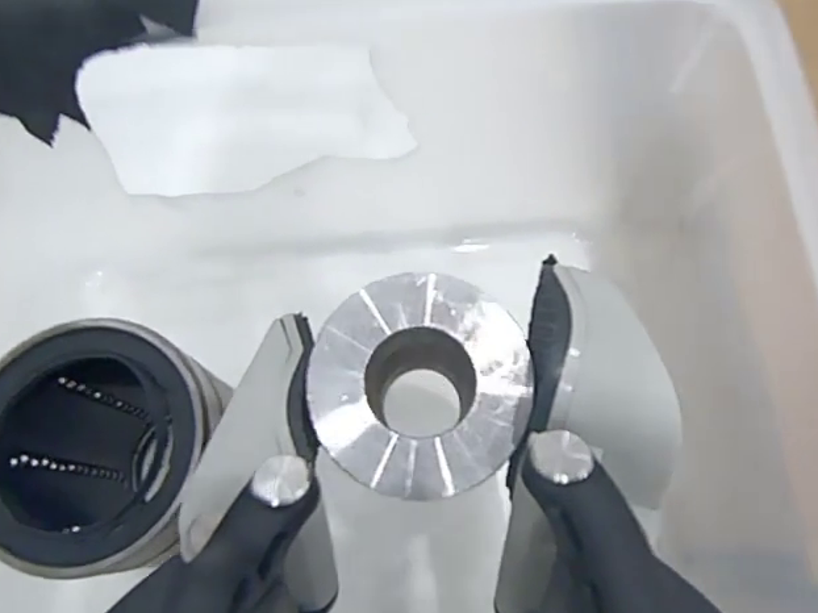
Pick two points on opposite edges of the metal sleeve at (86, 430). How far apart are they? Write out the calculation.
Physical span ≈ 5.0 cm
Opposite edges: (36, 575), (124, 324)
Span in the image = √((124 − 36)² + (575 − 324)²) = 266 px
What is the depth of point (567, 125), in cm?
16.1
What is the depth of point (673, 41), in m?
0.132
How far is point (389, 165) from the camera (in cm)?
17.3
